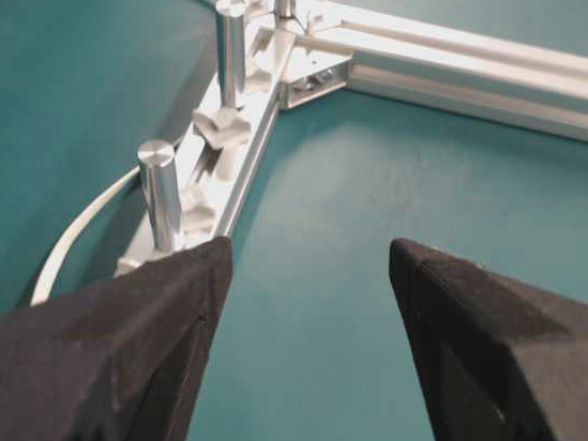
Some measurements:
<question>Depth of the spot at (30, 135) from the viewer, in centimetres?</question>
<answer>32.7cm</answer>
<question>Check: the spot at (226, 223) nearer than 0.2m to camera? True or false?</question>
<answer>false</answer>
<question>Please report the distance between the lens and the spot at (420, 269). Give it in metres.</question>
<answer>0.135m</answer>
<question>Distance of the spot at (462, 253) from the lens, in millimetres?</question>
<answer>305mm</answer>
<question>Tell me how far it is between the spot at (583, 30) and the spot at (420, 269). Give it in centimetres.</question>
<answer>33.5cm</answer>
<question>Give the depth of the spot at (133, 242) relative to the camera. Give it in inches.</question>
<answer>10.2in</answer>
